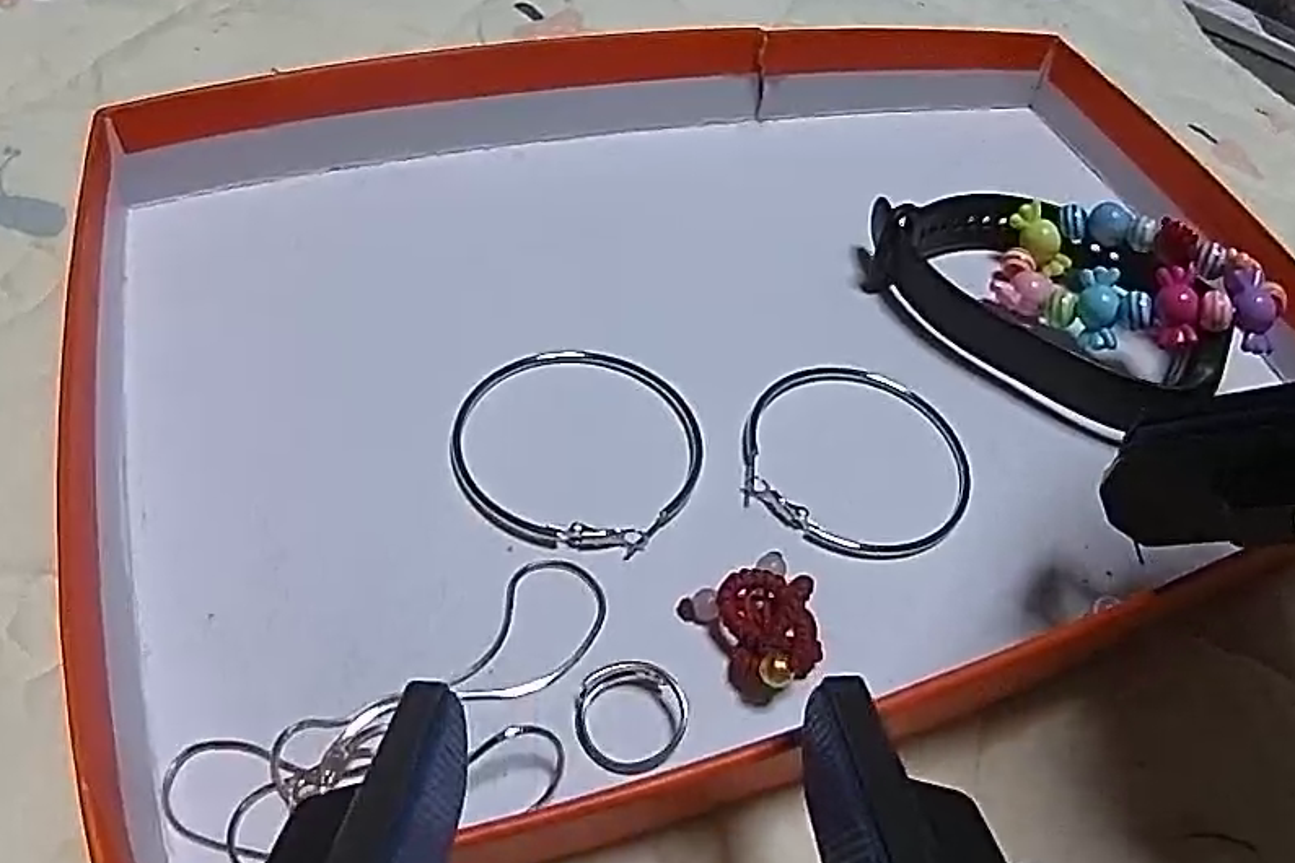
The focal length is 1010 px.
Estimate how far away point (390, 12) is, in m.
0.315
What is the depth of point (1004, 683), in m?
0.162
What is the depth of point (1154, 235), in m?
0.234
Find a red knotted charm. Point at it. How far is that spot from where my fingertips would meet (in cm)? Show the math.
Where the fingertips would meet: at (631, 705), depth: about 13.1 cm
Red knotted charm: at (764, 627), depth: about 17.4 cm
Forward = object depth - fingertip depth = 17.4 - 13.1 = 4.3 cm
Right of the fingertips: about 2.3 cm
Down from the fingertips: about -0.2 cm
Distance = sqrt(forward^2 + right^2 + down^2) = sqrt(4.3^2 + 2.3^2 + (-0.2)^2) = 4.9 cm
